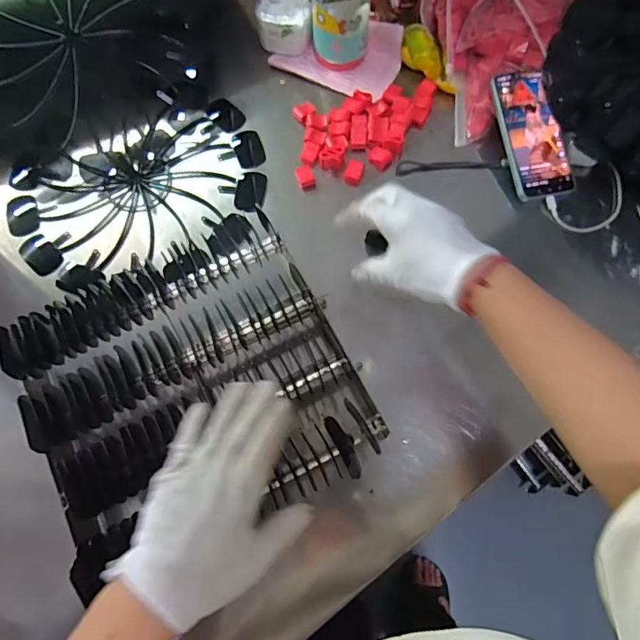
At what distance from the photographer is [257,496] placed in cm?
37.0

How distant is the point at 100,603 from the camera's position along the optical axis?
344 mm

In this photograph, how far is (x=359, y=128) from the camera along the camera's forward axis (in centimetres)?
65.1

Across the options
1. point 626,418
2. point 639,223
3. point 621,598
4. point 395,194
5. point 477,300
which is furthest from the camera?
point 639,223

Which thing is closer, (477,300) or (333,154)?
(477,300)

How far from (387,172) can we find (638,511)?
18.85 inches

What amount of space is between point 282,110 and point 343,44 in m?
0.117

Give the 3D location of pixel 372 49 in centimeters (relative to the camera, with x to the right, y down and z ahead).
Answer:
(7.5, -38.4, 70.2)

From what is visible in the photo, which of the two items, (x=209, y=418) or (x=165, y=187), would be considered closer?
(x=209, y=418)

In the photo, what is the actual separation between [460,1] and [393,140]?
7.39 inches

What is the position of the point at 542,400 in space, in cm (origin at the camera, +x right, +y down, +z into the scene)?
(17.0, 6.1, 37.4)

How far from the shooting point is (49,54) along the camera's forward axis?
0.607 m

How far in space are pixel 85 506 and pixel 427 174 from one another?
54.4cm

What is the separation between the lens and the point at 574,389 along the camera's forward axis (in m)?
0.350

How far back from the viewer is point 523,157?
1.976ft

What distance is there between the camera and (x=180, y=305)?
53.0 centimetres

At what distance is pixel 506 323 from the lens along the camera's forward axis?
37.1 centimetres

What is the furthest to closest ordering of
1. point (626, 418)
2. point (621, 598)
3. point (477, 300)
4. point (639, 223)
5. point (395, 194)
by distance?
point (639, 223) > point (395, 194) > point (477, 300) > point (626, 418) > point (621, 598)

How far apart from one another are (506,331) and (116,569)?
0.335 meters

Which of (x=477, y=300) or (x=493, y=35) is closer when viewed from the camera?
(x=477, y=300)

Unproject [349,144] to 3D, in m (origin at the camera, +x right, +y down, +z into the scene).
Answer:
(0.039, -0.231, 0.650)

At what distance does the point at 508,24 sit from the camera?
62.5 cm

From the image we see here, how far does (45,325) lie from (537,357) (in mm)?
458
